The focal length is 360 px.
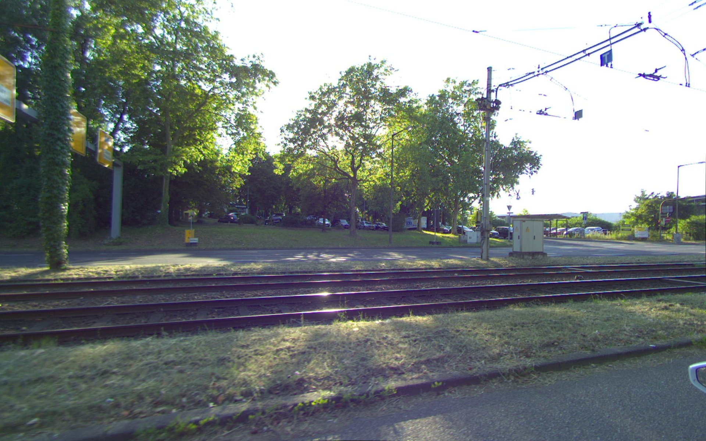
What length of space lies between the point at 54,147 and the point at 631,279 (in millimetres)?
16943

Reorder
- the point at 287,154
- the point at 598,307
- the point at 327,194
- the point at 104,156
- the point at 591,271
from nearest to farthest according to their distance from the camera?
1. the point at 598,307
2. the point at 591,271
3. the point at 104,156
4. the point at 287,154
5. the point at 327,194

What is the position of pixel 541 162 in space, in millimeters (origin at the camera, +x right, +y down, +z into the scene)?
(23384, -7332, 45515)

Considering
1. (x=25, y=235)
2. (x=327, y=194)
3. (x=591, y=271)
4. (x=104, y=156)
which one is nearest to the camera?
(x=591, y=271)

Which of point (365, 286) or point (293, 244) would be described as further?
point (293, 244)

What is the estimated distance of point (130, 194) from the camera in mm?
29103

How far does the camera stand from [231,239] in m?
28.9

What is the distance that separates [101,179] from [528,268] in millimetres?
30765

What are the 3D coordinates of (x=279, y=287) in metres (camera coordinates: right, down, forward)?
(-1.89, 1.52, 8.92)

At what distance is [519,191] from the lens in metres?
44.1

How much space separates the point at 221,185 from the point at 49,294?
32945 mm

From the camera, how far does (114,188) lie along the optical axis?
85.4 feet

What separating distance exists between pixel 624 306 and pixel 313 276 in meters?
7.46

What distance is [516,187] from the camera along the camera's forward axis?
44223mm

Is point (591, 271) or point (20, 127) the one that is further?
point (20, 127)

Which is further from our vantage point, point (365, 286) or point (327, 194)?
point (327, 194)

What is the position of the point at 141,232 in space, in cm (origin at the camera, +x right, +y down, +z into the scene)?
(-1661, 68, 2806)

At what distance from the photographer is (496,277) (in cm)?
1112

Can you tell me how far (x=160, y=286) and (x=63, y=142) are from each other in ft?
18.2

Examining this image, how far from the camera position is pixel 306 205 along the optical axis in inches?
1662

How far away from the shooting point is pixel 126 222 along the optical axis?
29322 mm

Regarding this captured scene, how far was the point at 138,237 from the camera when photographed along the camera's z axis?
2712 cm

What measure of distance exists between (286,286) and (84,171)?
28215 mm
